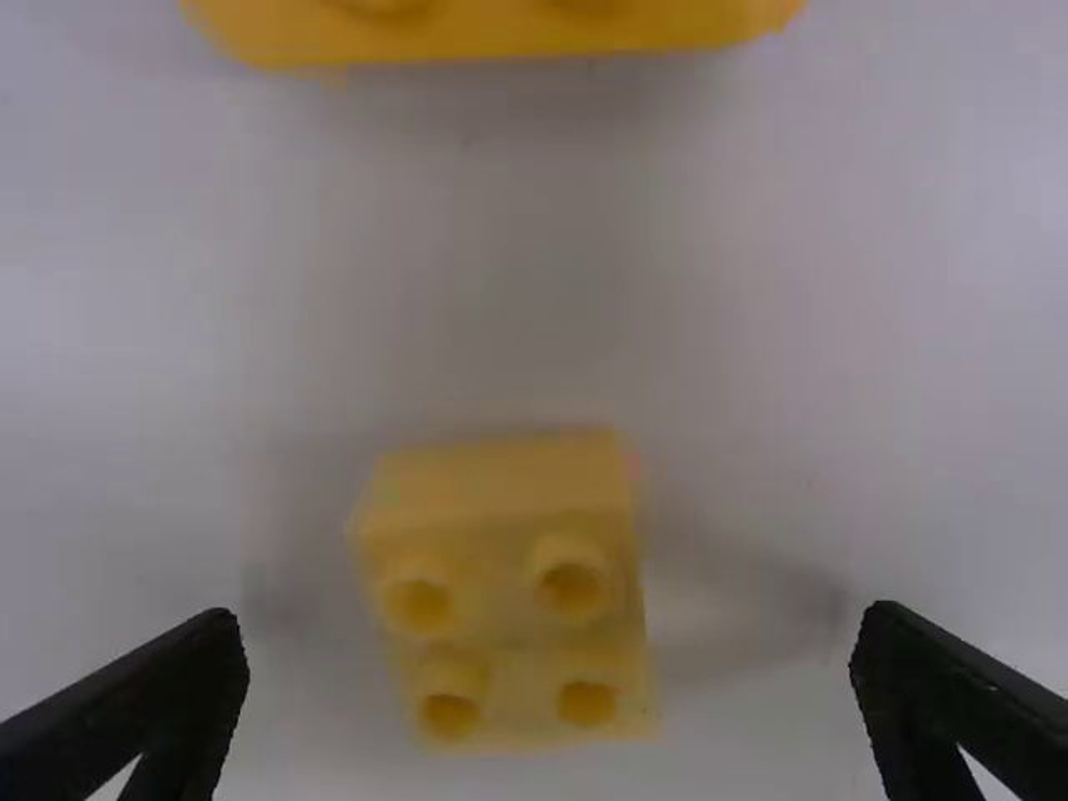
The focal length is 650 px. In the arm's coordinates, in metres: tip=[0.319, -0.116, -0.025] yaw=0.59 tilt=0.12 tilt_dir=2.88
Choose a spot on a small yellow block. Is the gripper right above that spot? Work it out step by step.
Small yellow block: pixel (509, 584)
Where the gripper would land: (551, 643)
Gap right in the picture ≈ -0.004 m
Gap up in the picture ≈ 0.023 m
Picture right, in the arm's axes = (cos(yaw), sin(yaw)) = (cos(0.59), sin(0.59)) = (0.831, 0.556)
Picture up, in the arm's axes = (-sin(yaw), cos(yaw)) = (-0.556, 0.831)
Move = gap right × picture right + gap up × picture up = -0.004 × (0.831, 0.556) + 0.023 × (-0.556, 0.831) = (-0.016, 0.017) m
Goal = tip + move = (0.319, -0.116) + (-0.016, 0.017) = (0.303, -0.099) m
Length of the move = √((-0.016)² + 0.017²) = 0.023 m
Lined up (within 0.02 m)? 0.023 ≥ 0.02, so no
